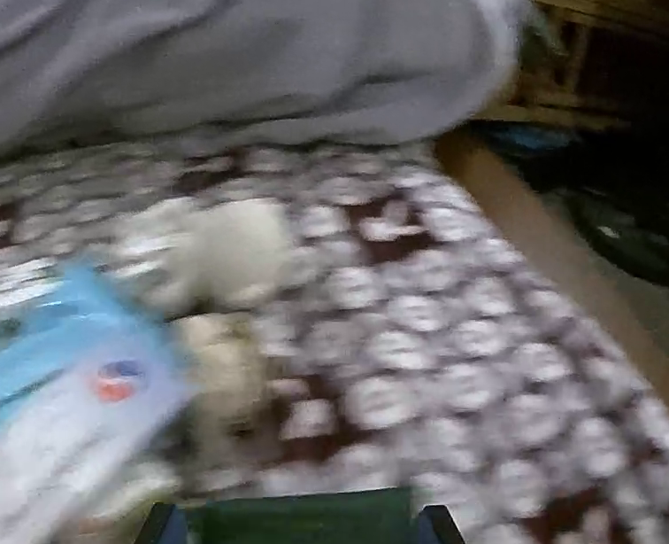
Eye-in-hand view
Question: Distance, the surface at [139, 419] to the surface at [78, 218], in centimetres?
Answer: Approximately 22.9 centimeters.

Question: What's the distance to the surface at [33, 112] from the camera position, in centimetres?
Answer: It's roughly 35.0 centimeters from the lens.

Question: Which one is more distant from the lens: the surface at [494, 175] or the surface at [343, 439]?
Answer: That would be the surface at [494, 175].

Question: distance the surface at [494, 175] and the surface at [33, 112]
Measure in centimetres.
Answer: It's about 35.5 centimeters.

